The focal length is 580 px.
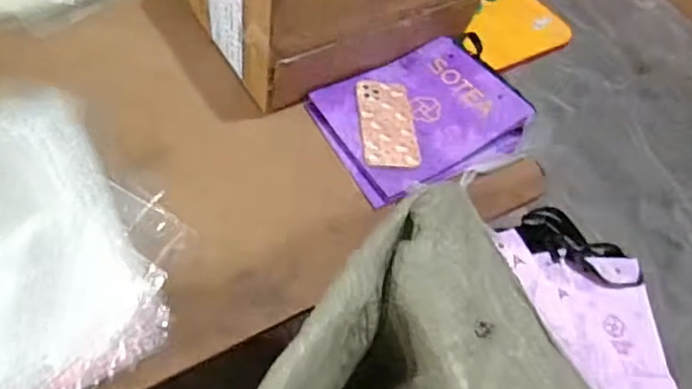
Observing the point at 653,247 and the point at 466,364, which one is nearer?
the point at 466,364

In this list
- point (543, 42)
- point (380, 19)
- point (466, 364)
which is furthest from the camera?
point (543, 42)

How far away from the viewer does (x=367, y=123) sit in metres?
0.847

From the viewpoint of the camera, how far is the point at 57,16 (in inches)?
34.06

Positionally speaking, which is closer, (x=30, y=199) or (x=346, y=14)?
(x=30, y=199)

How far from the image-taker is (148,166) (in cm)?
77.7

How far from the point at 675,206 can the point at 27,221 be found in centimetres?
149.4

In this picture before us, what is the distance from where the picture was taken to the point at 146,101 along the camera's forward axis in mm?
817

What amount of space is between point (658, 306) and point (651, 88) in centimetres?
78.5

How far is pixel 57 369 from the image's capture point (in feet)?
1.958

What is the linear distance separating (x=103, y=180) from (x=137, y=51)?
0.784 feet

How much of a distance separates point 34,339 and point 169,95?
1.277 ft

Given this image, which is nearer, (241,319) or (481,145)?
(241,319)

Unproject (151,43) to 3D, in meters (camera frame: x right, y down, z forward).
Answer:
(-0.308, -0.239, 0.863)

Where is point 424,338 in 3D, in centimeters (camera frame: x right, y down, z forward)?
(8.1, 15.5, 65.8)

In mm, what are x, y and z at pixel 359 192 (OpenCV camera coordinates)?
(14, -4, 811)

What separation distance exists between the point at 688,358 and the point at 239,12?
4.614ft

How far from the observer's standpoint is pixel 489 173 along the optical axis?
2.793 feet

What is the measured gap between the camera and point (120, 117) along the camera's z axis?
2.606 feet

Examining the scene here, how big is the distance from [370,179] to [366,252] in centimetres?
15.5

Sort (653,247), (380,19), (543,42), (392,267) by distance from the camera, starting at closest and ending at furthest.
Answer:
1. (392,267)
2. (380,19)
3. (543,42)
4. (653,247)

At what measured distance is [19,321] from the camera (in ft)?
1.994

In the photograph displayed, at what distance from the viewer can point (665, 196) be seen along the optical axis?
1.552m
